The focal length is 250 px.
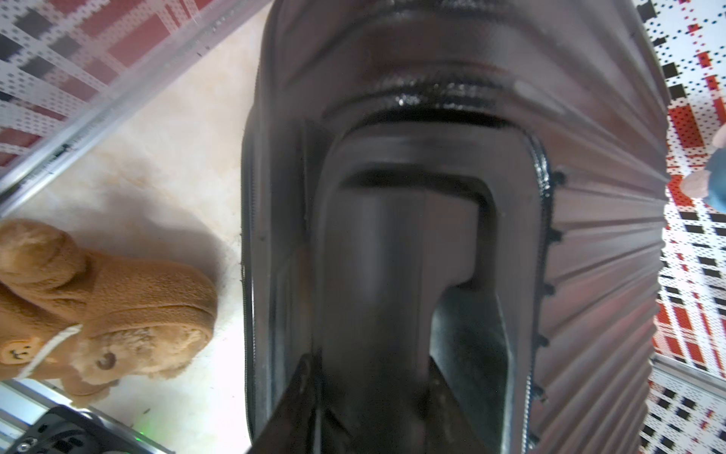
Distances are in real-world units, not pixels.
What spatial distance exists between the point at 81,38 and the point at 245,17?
0.169 meters

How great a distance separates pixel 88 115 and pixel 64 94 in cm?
2.5

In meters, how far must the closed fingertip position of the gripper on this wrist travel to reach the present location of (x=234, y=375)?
0.345

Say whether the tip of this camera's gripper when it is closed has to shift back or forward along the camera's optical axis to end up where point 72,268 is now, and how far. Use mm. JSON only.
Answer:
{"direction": "forward", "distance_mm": 130}

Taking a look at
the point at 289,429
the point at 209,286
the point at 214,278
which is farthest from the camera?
the point at 214,278

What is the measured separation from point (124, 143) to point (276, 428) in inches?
14.67

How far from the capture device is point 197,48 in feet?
1.022

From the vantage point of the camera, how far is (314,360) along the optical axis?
86 millimetres

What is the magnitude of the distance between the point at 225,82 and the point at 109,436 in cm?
43.2

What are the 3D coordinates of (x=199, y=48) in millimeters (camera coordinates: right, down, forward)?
(-203, -203, 312)

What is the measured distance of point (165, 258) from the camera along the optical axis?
0.313 meters

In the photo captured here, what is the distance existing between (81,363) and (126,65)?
0.958 ft

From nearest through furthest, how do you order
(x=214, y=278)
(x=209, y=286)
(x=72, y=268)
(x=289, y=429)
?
(x=289, y=429)
(x=72, y=268)
(x=209, y=286)
(x=214, y=278)

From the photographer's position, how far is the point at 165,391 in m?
0.327

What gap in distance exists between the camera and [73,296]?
21.9 cm

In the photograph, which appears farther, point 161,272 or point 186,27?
point 186,27

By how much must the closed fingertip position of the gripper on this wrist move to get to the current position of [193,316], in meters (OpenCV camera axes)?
(-0.176, 0.038, 0.165)

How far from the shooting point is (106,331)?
8.53 inches

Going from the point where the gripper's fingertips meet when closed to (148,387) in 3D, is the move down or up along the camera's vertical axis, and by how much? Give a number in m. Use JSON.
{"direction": "down", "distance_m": 0.143}

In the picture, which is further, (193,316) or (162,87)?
(162,87)

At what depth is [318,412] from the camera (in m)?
0.078

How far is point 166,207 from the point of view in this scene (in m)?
0.310

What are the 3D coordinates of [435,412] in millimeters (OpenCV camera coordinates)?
(18, 45, 65)

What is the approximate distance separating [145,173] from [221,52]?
0.554 feet

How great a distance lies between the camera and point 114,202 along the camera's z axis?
0.965 ft

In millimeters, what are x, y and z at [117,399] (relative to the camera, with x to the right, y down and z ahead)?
(-304, 202, 311)

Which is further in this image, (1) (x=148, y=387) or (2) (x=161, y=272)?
(1) (x=148, y=387)
